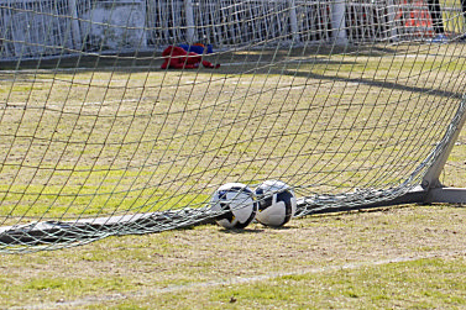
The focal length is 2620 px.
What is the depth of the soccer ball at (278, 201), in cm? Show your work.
Edge pixels: (276, 180), (276, 227)
Actual size ≈ 27.4 cm
Size in pixels = 227 − 180 = 47 px
Distance from the camera = focal length × actual size / size in pixels = 2620 × 27.4 / 47 = 1527.4 cm
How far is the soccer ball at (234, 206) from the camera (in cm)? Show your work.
Edge pixels: (210, 203), (257, 203)
Actual size ≈ 26.9 cm
Size in pixels = 257 − 210 = 47 px
Distance from the camera = focal length × actual size / size in pixels = 2620 × 26.9 / 47 = 1499.5 cm
